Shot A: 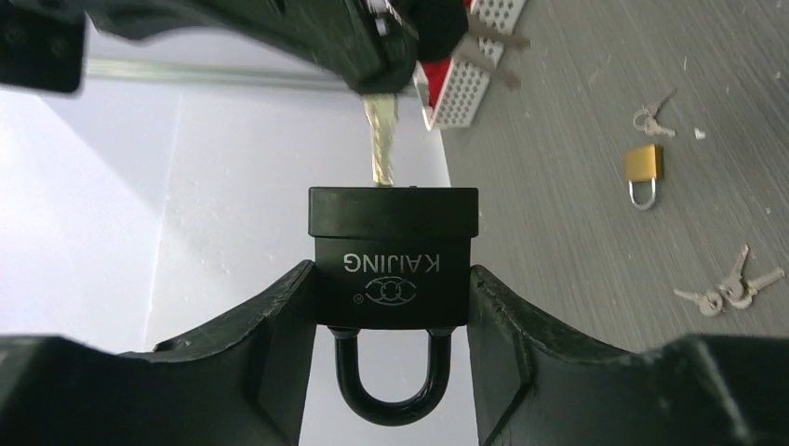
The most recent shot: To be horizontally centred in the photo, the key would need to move left.
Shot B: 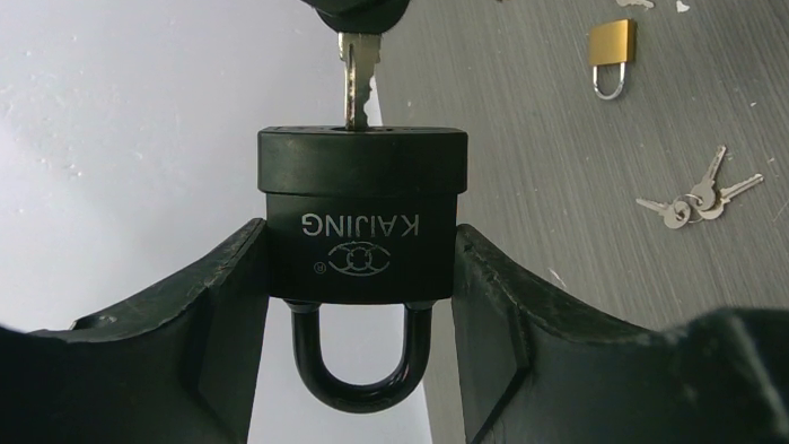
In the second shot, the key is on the right.
